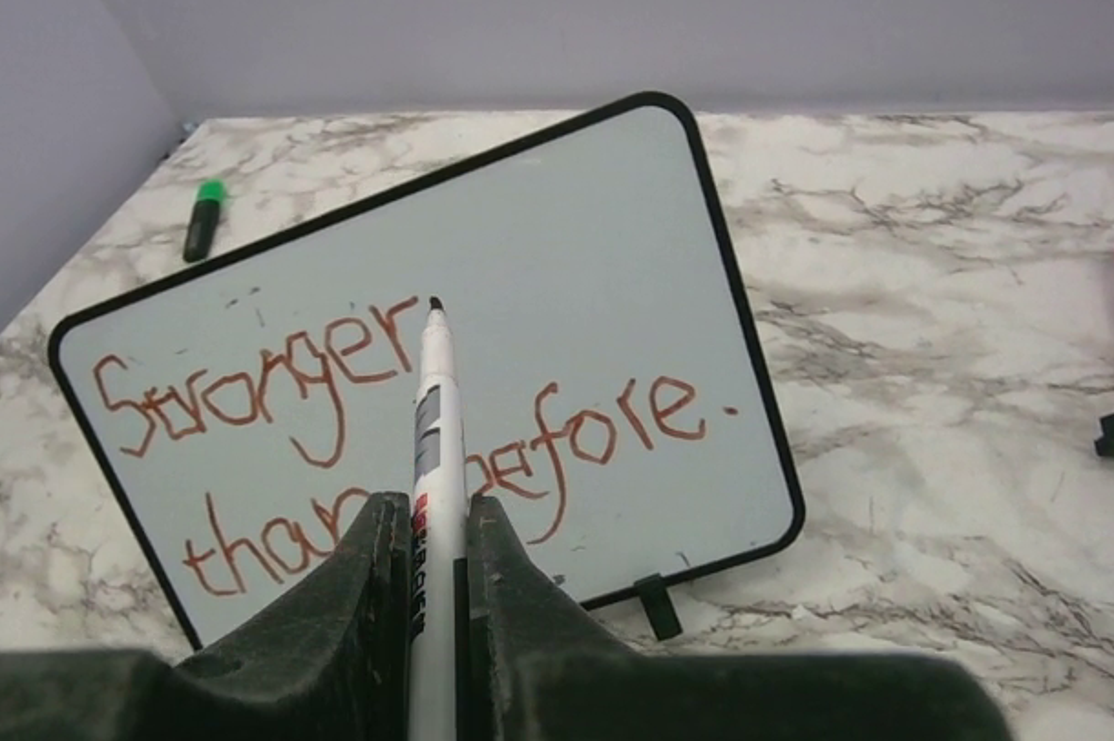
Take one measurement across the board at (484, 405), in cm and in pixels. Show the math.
Physical span ≈ 29.6 cm
Edge pixels: (137, 536), (747, 307)
Apparent span = √((747 − 137)² + (536 − 307)²) = 652 px
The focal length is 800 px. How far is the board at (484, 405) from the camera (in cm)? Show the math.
Depth = focal length × physical span ÷ apparent span = 800 × 29.6 ÷ 652 = 36.3 cm
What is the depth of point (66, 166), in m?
0.83
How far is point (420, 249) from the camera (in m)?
0.34
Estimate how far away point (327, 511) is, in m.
0.37
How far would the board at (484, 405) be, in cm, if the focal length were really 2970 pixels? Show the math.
Depth = focal length × physical span ÷ apparent span = 2970 × 29.6 ÷ 652 = 134.8 cm
